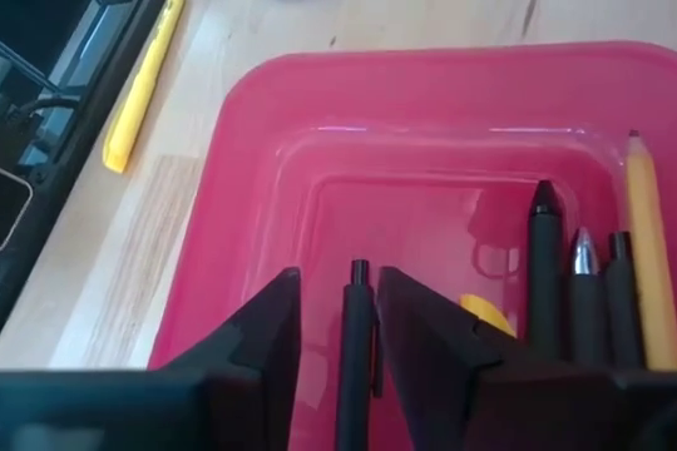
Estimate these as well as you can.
Centering the claw on the black pen seen at (357, 328) means moving it 0.5cm to the right and 1.6cm down.
In the wrist camera view, aligning the jaws with the yellow pencil seen at (647, 238) takes a move of 8.2cm to the right and 1.5cm up.
Depth-wise, along the approach, the black pen seen at (357, 328) lies in front of the fingers by 0.8cm.
